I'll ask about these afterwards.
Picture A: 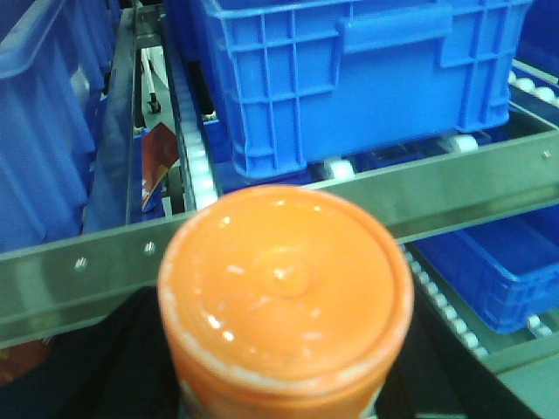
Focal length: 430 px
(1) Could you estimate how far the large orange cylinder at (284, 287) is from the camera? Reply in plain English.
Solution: The large orange cylinder at (284, 287) is at a depth of 8.5 centimetres.
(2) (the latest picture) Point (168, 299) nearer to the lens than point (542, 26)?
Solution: Yes.
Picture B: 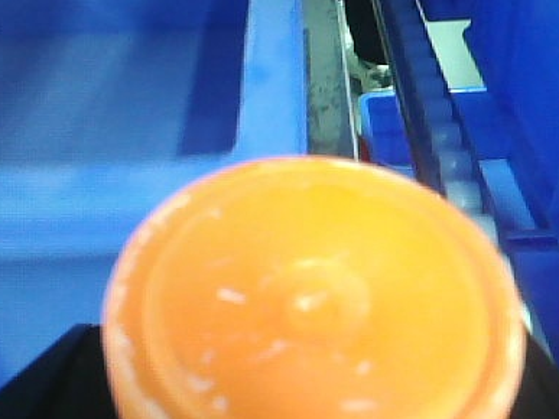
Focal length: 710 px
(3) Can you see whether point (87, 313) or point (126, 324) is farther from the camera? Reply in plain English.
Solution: In terms of distance to the camera, between point (87, 313) and point (126, 324) the larger belongs to point (87, 313).
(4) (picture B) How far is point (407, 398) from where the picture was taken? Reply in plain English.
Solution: Along the camera's viewing axis, point (407, 398) is 7.5 centimetres out.
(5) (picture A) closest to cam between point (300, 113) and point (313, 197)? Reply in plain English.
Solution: Weighing point (300, 113) against point (313, 197) for camera distance, the nearer is point (313, 197).
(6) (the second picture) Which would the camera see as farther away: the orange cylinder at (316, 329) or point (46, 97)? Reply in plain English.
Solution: Between the orange cylinder at (316, 329) and point (46, 97), the greater distance from the camera belongs to point (46, 97).
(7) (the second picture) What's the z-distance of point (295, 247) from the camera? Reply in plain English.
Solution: The range from the camera to point (295, 247) is 8.5 centimetres.
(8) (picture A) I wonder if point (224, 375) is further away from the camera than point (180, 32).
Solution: No.
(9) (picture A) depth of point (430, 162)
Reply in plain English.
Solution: Looking through the camera, point (430, 162) is about 42.2 centimetres away.
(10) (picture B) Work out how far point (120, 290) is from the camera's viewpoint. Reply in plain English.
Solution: From the lens, point (120, 290) is about 8.4 centimetres away.
